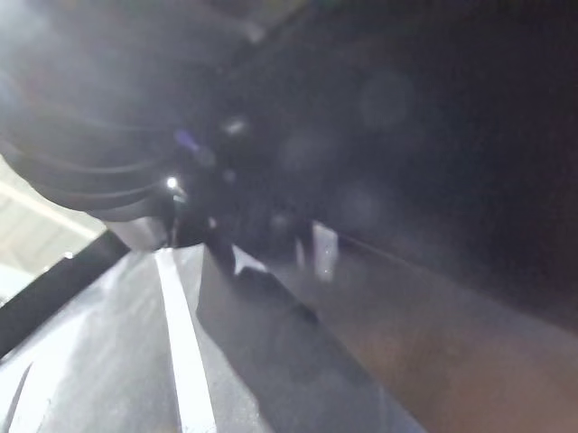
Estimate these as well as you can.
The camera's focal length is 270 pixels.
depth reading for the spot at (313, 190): 7.8 centimeters
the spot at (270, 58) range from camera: 6.1 centimeters
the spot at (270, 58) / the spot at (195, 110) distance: 2.1 centimeters
